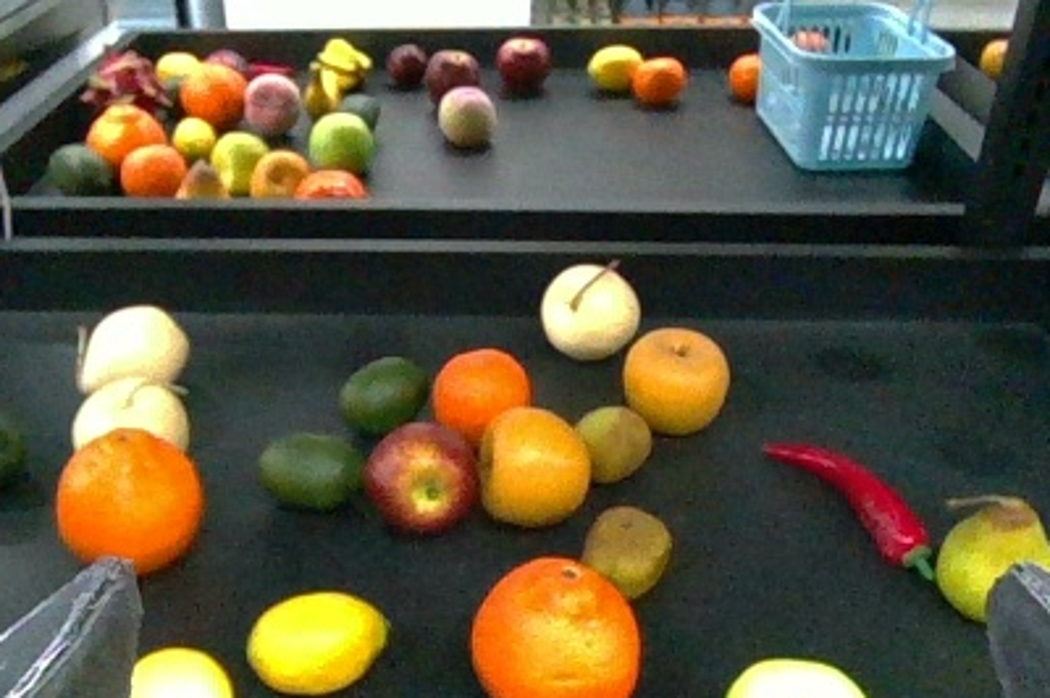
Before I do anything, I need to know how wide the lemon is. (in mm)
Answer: About 84 mm across.
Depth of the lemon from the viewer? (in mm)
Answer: It's about 618 mm away.
